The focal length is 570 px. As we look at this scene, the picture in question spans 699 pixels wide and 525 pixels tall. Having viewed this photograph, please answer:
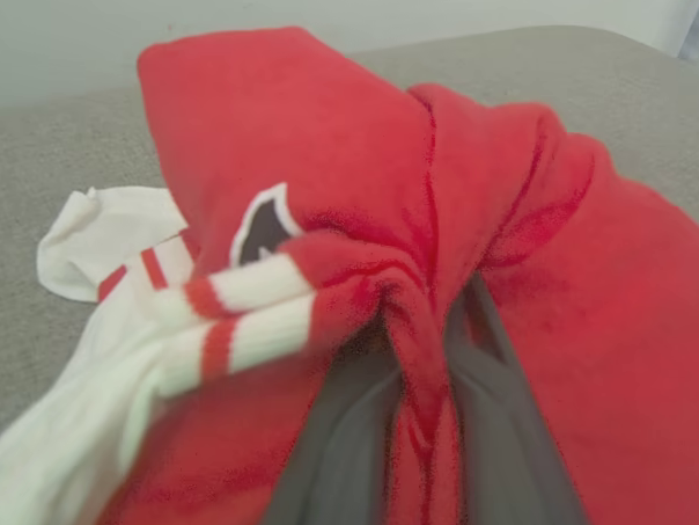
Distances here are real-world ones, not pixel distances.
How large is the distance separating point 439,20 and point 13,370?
58.4 cm

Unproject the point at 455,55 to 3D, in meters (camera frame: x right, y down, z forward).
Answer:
(0.076, -0.152, 0.403)

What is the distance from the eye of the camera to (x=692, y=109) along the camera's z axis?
1.235 feet

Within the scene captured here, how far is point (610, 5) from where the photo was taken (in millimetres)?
763

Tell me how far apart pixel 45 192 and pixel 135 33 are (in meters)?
0.30

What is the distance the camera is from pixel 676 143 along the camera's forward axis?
0.33m

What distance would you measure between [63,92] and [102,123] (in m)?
0.24

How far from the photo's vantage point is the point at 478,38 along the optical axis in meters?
0.43

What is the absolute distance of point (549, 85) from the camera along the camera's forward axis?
14.86 inches

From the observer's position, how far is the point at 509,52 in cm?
41.6

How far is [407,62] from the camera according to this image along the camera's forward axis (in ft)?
1.27

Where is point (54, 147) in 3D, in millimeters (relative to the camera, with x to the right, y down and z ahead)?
(-134, -53, 282)

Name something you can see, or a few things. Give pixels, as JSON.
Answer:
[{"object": "limp white sleeve", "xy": [27, 485]}, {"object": "striped cuff", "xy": [236, 310]}]

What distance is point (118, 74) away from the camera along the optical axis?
0.51m
